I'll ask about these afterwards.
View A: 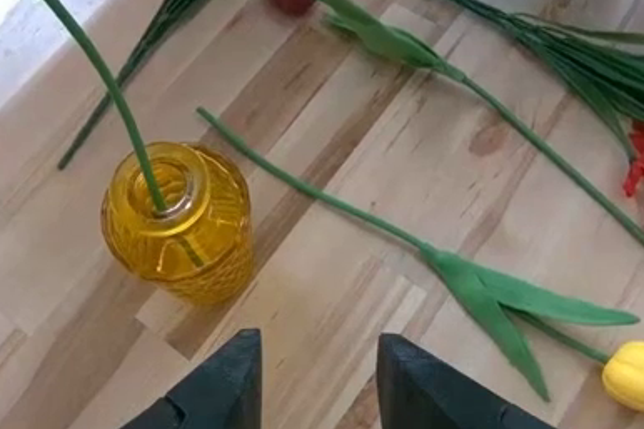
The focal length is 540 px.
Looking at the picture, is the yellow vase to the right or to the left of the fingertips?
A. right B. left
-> B
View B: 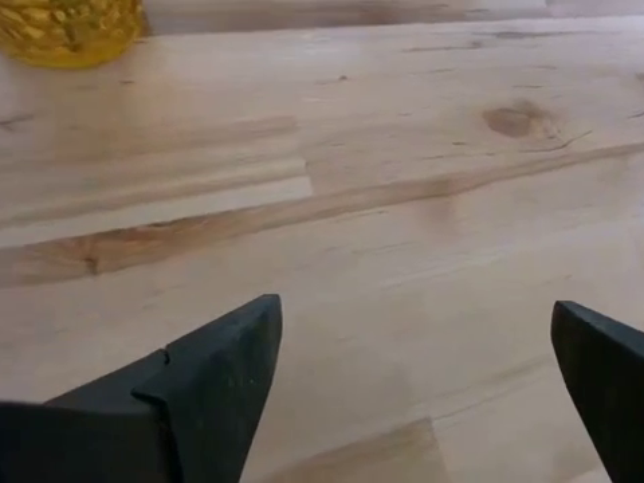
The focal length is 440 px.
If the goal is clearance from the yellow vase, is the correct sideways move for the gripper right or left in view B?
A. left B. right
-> B
